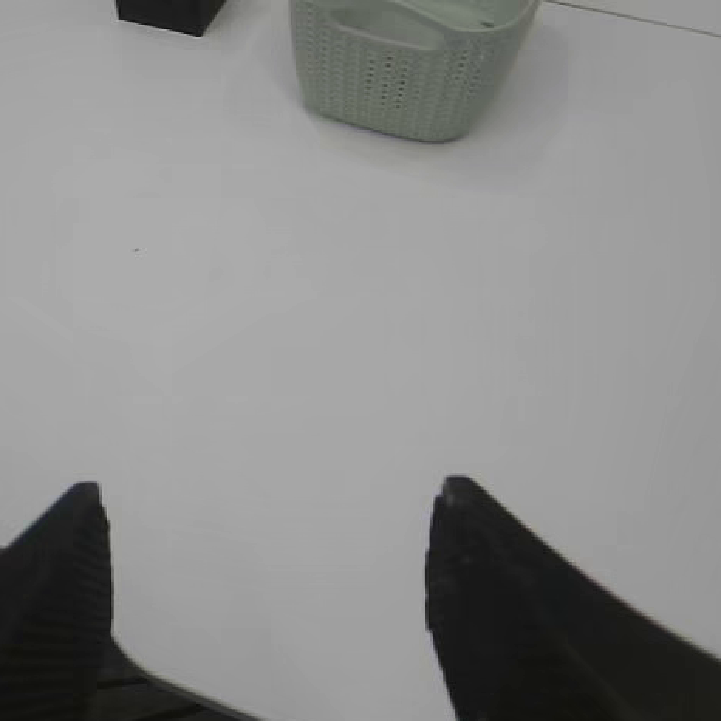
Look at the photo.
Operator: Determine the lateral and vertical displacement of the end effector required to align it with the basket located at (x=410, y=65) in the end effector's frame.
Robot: right: 9.5 centimeters and up: 3.5 centimeters
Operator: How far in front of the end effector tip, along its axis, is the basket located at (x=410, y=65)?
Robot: ~38.8 centimeters
